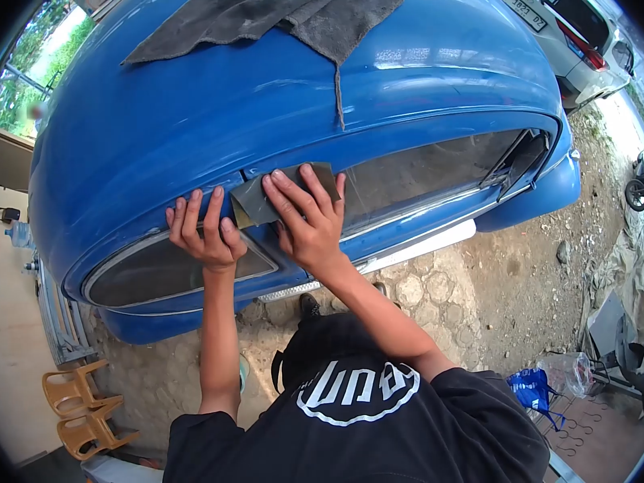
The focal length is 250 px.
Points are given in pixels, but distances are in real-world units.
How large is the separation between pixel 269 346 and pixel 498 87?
5.212 ft

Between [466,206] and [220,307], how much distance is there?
0.681 meters

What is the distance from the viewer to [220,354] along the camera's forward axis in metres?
0.331

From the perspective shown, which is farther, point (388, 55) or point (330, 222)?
point (330, 222)

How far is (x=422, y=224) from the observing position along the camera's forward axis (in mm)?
632

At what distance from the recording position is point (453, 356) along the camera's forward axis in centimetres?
134.6

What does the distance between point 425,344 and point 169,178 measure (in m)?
0.416

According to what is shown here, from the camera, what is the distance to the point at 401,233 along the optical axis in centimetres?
63.1

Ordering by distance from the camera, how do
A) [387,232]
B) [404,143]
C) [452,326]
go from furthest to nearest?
[452,326], [387,232], [404,143]

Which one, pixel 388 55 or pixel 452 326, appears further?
pixel 452 326

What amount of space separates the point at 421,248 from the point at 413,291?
30.4 centimetres

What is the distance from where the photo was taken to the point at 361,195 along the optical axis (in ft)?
5.750

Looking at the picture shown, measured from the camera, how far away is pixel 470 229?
1251mm

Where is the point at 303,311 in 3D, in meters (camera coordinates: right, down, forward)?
(-0.108, 0.413, 1.418)

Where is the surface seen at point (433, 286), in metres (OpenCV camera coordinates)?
(0.695, 0.275, 1.420)

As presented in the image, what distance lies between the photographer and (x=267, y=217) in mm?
286

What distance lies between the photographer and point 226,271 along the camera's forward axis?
1.145 ft

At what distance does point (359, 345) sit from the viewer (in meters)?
0.442

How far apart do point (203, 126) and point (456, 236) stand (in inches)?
54.19

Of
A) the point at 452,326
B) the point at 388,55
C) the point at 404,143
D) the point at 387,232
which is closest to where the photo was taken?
the point at 388,55

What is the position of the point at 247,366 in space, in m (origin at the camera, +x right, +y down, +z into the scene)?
(-0.481, 0.800, 1.391)

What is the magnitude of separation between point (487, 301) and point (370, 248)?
1376 millimetres

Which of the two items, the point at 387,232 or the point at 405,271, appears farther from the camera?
the point at 405,271
